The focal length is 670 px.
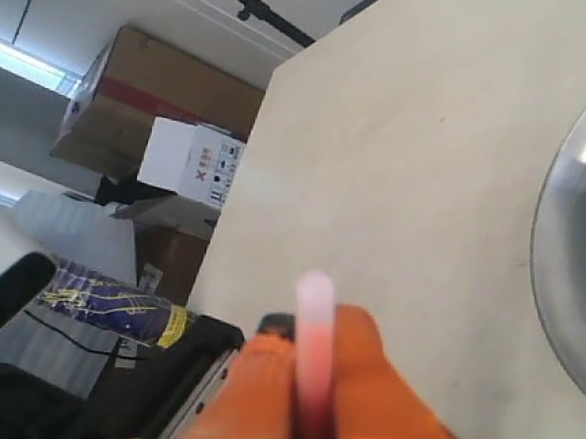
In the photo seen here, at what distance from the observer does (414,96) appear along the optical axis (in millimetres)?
662

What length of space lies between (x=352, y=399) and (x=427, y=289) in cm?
45.3

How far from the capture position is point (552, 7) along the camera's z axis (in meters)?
0.519

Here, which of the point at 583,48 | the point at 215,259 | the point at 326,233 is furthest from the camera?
the point at 215,259

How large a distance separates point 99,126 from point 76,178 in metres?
0.855

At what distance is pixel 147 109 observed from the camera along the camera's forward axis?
7.773ft

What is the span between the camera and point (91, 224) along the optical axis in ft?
7.454

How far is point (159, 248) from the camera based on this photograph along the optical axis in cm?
227.4

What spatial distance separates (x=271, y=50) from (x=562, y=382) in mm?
1934

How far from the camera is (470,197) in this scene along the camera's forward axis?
523 mm

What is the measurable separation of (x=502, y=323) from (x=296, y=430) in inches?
14.93

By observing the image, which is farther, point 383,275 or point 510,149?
point 383,275

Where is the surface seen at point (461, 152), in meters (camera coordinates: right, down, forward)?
(0.141, -0.056, 0.554)

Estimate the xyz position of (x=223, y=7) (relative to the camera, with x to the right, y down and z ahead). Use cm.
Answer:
(-21.7, -66.1, 205.6)

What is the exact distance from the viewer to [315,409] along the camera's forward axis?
0.095 meters

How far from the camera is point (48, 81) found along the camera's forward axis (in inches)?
112.77

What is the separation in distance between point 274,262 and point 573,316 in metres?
0.463

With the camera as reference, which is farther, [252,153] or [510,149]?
[252,153]

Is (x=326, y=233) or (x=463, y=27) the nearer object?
(x=463, y=27)

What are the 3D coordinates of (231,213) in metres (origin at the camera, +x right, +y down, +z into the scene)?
(-0.096, -0.010, 1.038)

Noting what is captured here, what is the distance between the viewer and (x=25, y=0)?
2.299 metres

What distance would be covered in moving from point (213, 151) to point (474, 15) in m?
1.501

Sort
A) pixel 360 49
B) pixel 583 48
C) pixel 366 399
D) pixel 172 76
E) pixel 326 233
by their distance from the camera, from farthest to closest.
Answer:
pixel 172 76 → pixel 360 49 → pixel 326 233 → pixel 583 48 → pixel 366 399
